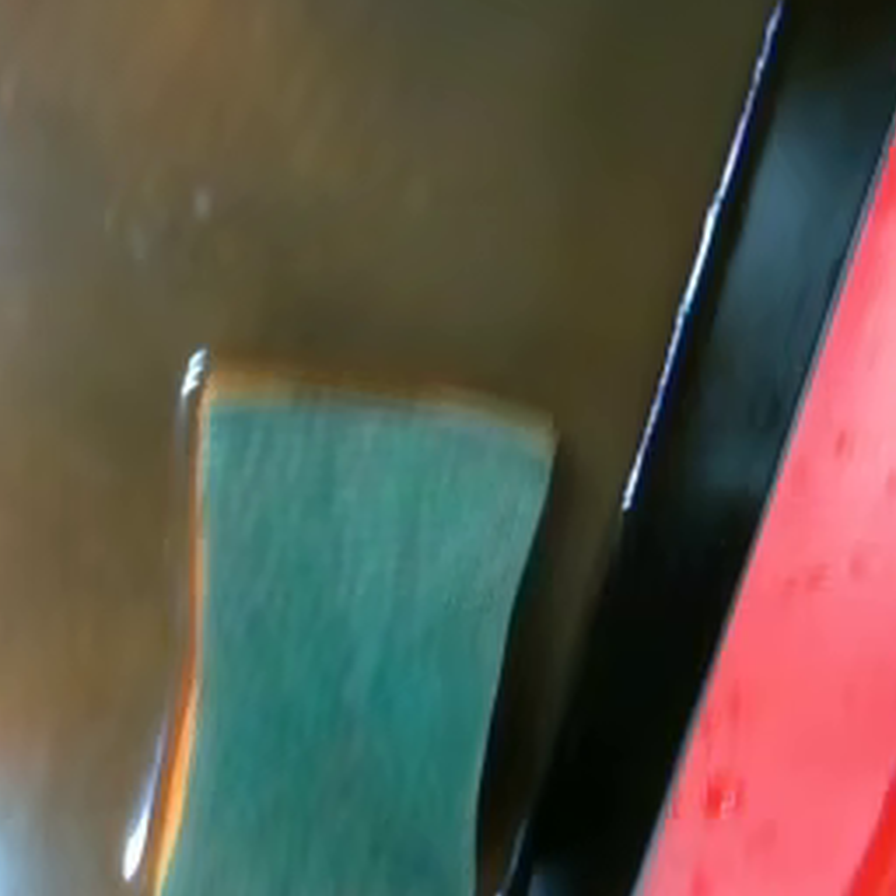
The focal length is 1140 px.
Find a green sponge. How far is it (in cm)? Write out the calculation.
Position in the image: (337, 680)
Edges: (183, 658), (495, 705)
Apparent size = √((495 - 183)² + (705 - 658)²) = 316 px
Real size ≈ 4.9 cm
Depth = focal length × real size / apparent size = 1140 × 4.9 / 316 = 17.7 cm
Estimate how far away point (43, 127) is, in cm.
17.4
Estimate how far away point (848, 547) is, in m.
0.214
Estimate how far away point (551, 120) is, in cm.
18.5
